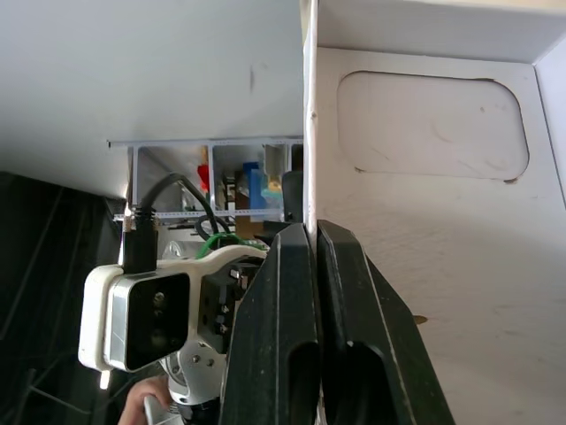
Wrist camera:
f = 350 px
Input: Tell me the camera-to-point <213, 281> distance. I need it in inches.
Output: Approx. 7.7 in.
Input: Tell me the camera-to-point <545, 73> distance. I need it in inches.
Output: Approx. 5.9 in.
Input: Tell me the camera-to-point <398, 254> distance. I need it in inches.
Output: Approx. 4.8 in.
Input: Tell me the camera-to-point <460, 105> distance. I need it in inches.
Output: Approx. 5.7 in.
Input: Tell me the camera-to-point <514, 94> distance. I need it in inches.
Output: Approx. 5.9 in.
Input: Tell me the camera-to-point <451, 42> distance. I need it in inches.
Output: Approx. 5.7 in.
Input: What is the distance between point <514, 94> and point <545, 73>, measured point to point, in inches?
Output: Approx. 0.6 in.
